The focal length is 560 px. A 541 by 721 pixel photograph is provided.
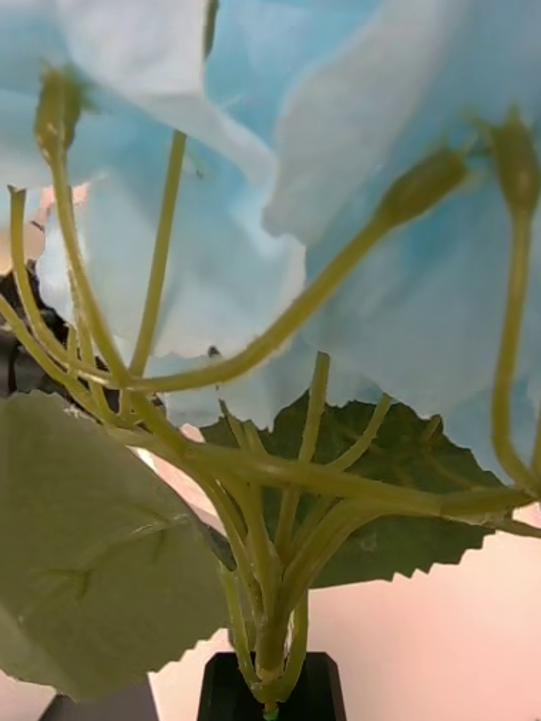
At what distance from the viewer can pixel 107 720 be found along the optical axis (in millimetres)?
2094

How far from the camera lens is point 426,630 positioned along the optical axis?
392mm

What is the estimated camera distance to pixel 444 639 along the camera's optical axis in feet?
1.234

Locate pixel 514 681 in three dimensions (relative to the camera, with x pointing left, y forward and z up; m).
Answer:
(-0.147, 0.325, -0.193)

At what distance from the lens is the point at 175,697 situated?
579 mm

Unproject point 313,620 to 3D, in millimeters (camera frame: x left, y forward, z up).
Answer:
(-39, 484, -232)

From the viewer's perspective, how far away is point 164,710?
0.581 metres

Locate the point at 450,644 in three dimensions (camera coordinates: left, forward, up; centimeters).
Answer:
(-12.3, 37.1, -19.4)

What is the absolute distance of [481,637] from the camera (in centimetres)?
35.6

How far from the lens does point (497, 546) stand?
38.6 cm

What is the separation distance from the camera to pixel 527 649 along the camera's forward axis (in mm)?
330

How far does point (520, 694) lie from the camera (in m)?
0.319
